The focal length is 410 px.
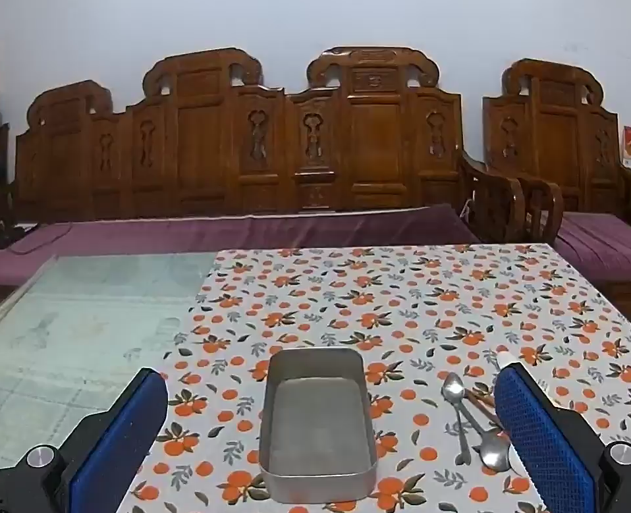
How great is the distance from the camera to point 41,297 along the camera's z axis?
0.793 meters

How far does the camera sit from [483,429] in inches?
17.60

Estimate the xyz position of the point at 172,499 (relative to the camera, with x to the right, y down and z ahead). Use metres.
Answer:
(-0.162, 0.270, 0.372)

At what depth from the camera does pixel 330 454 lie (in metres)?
0.435

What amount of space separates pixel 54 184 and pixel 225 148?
2.961 feet

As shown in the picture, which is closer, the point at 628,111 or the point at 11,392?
the point at 11,392

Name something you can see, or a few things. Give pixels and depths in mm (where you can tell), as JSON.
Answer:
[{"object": "empty rectangular metal tray", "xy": [317, 483], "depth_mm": 358}, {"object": "spoons", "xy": [494, 452], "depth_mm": 410}, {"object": "tablecloth", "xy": [398, 309], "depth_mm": 719}, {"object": "glass table", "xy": [80, 328]}, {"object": "carved wooden sofa", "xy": [265, 164], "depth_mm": 1577}]

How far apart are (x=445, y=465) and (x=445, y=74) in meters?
1.515

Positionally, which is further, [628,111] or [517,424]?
[628,111]

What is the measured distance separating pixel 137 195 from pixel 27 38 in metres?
1.123

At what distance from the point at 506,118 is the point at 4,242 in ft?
7.379

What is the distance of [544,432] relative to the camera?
80mm

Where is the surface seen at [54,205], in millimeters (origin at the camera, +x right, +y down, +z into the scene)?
(-1264, -246, 1655)

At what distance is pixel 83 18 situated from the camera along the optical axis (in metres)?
1.434

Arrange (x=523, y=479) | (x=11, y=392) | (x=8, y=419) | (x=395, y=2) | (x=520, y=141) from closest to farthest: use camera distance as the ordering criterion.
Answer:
(x=523, y=479)
(x=8, y=419)
(x=11, y=392)
(x=395, y=2)
(x=520, y=141)

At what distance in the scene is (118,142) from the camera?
1593 millimetres

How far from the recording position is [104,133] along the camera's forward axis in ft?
5.215

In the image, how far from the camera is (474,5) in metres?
1.359
